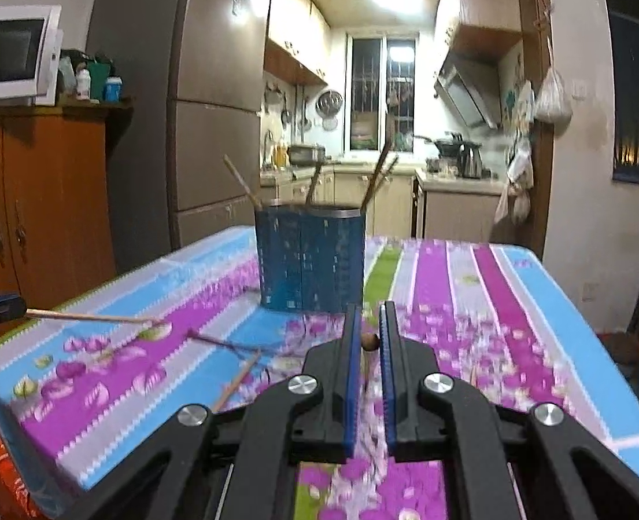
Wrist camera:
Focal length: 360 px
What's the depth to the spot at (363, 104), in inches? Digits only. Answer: 139.0
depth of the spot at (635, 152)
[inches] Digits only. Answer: 47.3
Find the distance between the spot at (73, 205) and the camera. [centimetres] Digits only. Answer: 88.7
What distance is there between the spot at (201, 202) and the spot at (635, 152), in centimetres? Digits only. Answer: 201.8
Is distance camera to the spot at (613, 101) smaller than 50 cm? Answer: nope
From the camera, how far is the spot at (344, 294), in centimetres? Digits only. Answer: 46.4
